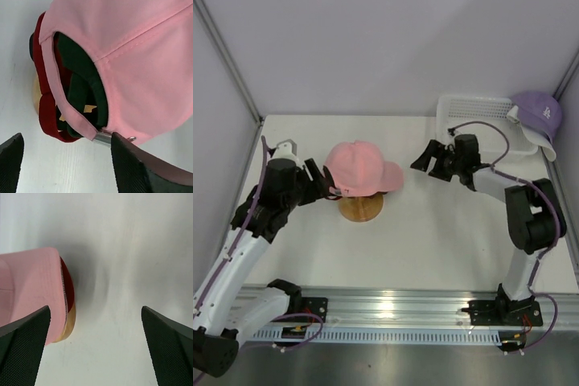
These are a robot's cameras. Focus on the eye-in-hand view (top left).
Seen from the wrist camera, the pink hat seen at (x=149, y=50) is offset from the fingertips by 6 cm to the right.
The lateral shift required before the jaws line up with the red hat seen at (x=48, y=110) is 2 cm to the left.
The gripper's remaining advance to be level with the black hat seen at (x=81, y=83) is 5 cm.
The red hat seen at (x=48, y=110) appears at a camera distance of 20 cm.
